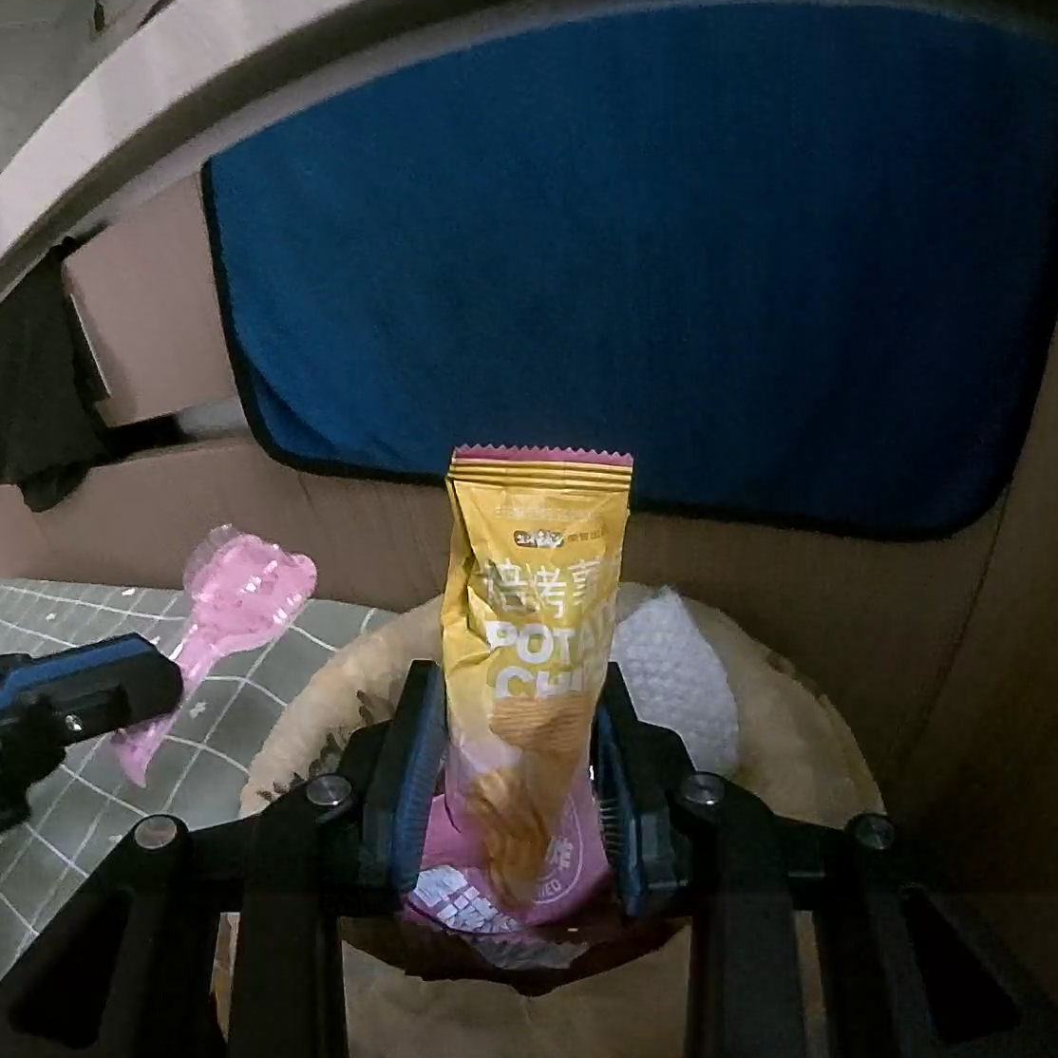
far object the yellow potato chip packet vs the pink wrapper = The pink wrapper.
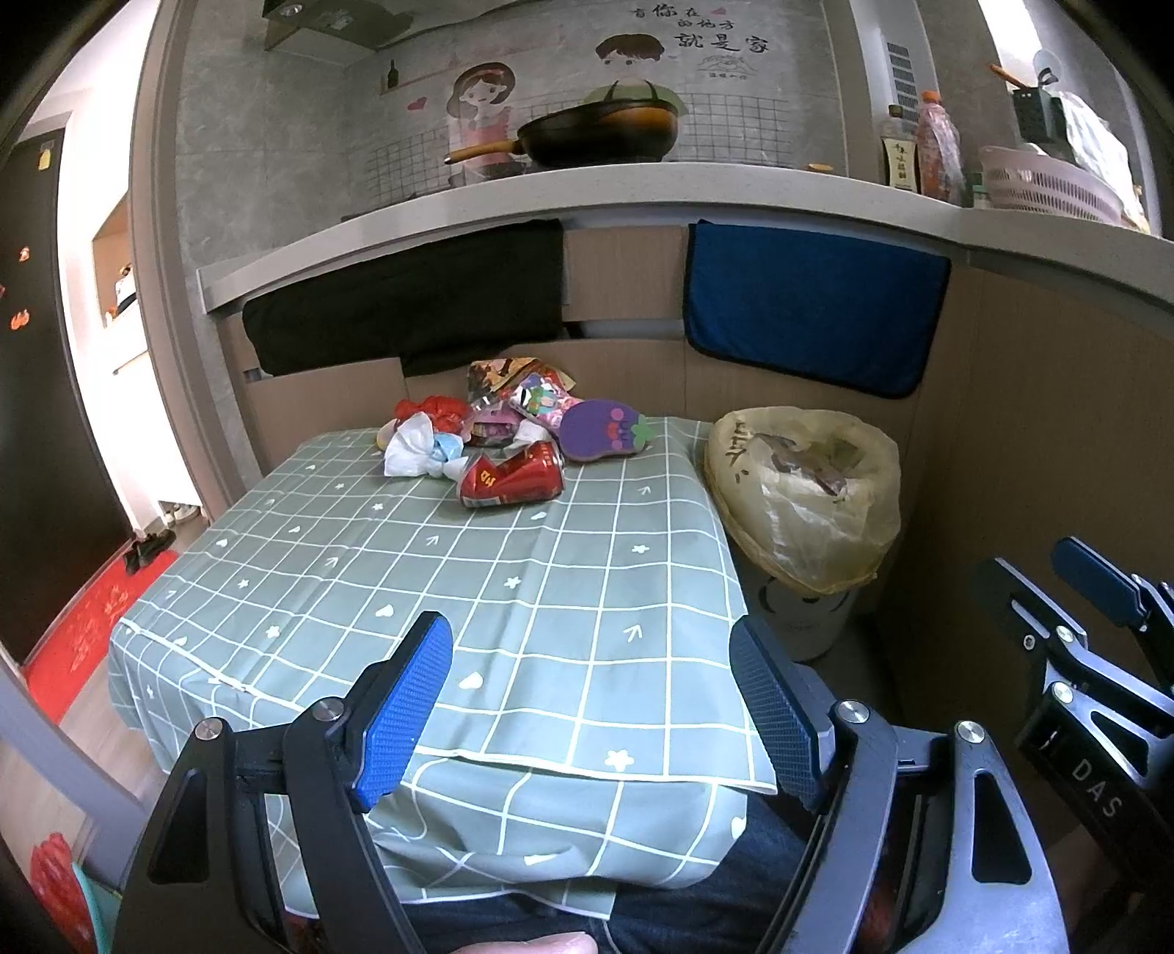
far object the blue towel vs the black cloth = The black cloth.
